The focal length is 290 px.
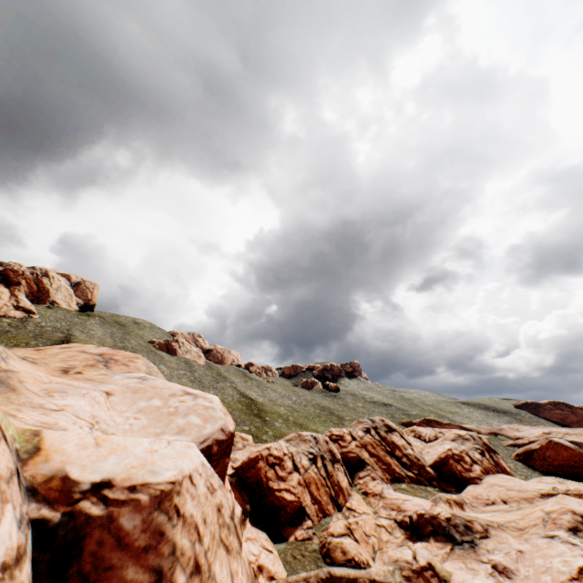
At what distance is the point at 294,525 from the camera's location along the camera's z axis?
1121 inches

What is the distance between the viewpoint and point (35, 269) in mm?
79312

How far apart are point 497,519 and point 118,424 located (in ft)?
123

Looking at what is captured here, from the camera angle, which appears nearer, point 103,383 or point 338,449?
point 103,383

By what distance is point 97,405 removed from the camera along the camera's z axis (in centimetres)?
1392

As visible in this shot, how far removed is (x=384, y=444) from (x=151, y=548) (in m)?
45.5

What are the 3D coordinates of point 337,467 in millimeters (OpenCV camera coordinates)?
(5726, 21939, 36281)

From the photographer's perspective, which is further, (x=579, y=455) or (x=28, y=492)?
(x=579, y=455)

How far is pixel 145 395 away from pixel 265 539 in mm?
19543

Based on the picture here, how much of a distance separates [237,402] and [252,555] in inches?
1653

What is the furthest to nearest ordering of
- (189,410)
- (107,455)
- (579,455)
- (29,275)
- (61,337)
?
(29,275)
(61,337)
(579,455)
(189,410)
(107,455)

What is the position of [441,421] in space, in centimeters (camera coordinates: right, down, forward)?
(3508, 3039, 6825)

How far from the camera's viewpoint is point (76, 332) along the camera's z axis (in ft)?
236

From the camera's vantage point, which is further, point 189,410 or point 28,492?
point 189,410

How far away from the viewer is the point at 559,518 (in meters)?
26.0

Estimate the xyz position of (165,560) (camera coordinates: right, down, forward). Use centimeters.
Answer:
(-311, 664, 719)

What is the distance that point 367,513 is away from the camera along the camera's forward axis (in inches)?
1262

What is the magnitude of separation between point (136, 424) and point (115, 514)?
781 cm

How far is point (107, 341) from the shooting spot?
246 ft

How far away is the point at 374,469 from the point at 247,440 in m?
19.4

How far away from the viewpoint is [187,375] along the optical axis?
72.4m

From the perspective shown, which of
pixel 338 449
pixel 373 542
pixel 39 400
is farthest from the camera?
pixel 338 449

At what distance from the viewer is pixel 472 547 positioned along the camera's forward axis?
26578mm
